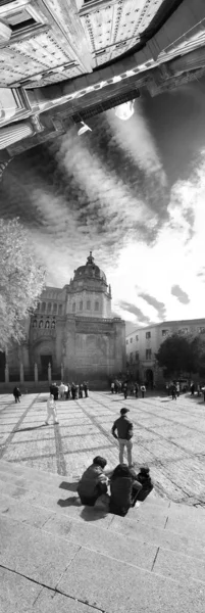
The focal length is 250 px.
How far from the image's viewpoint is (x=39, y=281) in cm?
1328

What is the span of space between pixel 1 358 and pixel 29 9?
34.6m

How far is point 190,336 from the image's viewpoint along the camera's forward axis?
112 feet

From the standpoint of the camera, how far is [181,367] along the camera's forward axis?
33.0m

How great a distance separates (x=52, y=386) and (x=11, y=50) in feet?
39.7

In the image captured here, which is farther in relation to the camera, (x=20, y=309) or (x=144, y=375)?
(x=144, y=375)

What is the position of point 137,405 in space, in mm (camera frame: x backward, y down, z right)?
(-16156, 6426, 2264)

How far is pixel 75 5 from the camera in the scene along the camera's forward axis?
2877 mm

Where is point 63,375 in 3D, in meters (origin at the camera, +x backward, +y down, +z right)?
(-32.22, 8.96, -5.05)

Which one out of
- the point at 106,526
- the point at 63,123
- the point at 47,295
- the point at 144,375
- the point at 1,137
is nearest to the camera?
the point at 106,526

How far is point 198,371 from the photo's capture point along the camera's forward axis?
32031mm

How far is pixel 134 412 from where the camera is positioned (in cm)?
1287

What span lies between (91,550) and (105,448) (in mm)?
4785

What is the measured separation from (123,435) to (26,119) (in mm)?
7461

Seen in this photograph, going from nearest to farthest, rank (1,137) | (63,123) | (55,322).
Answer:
(1,137), (63,123), (55,322)

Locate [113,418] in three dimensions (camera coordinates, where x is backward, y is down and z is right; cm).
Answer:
(-1105, 499, 50)

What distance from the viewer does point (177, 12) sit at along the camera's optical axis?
3795mm

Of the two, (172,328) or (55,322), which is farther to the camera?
(172,328)

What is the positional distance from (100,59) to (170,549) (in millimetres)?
7132

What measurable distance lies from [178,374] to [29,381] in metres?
19.9

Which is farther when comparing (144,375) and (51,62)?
(144,375)

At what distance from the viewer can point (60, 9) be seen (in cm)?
282

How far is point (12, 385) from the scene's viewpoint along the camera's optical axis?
28375 mm
